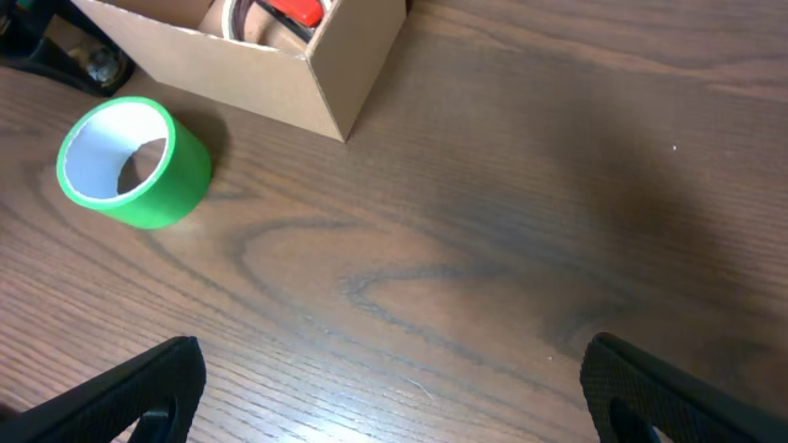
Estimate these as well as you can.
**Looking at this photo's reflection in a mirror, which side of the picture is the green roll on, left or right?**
right

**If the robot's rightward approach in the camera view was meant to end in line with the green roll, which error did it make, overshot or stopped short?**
overshot

